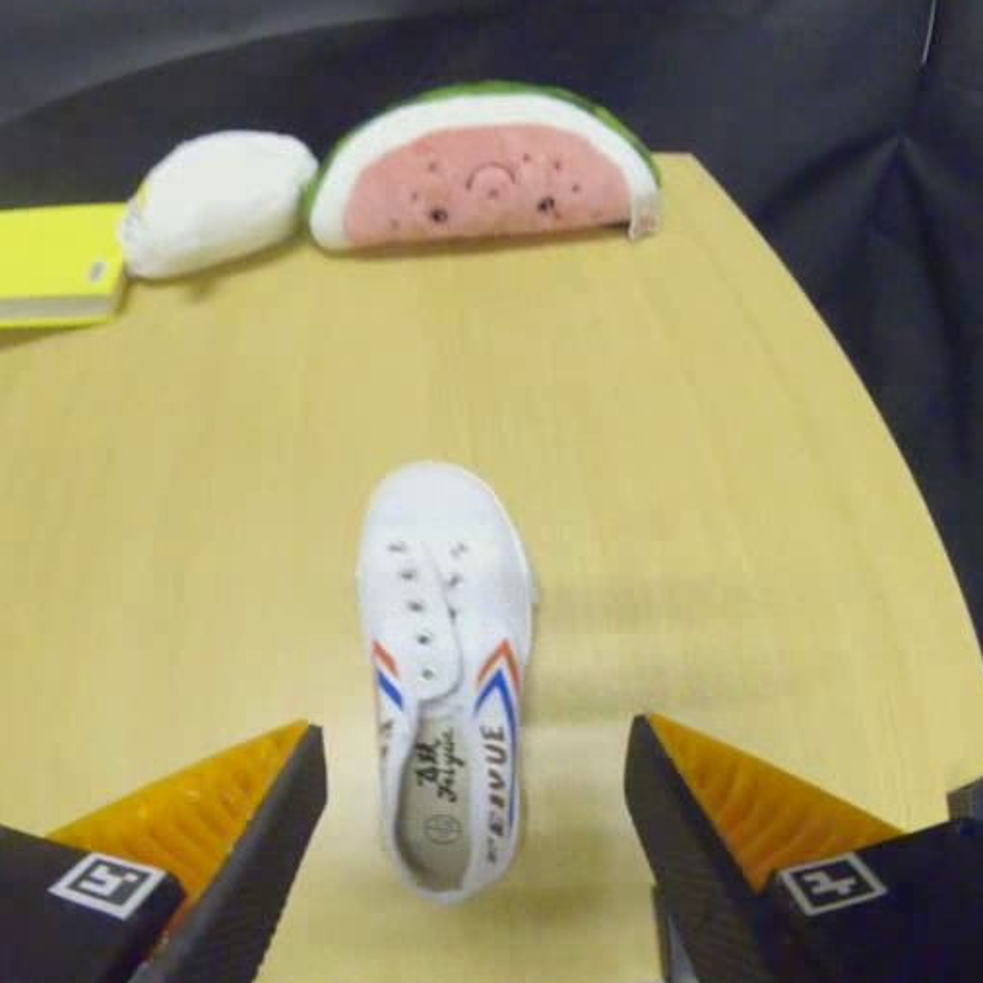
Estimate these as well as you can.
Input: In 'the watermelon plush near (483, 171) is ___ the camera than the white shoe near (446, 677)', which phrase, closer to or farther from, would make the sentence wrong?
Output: Closer to.
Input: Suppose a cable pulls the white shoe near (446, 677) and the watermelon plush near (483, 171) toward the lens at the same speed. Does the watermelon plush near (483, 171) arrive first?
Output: No.
